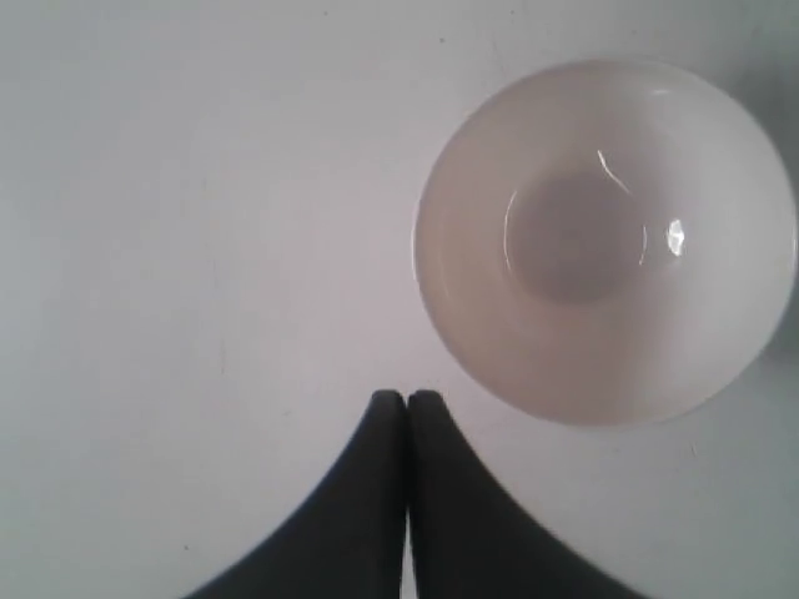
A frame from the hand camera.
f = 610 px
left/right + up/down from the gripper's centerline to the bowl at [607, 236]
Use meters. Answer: It needs 0.080 m to the right and 0.000 m up.
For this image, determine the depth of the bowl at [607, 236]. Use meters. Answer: The bowl at [607, 236] sits about 0.241 m away.
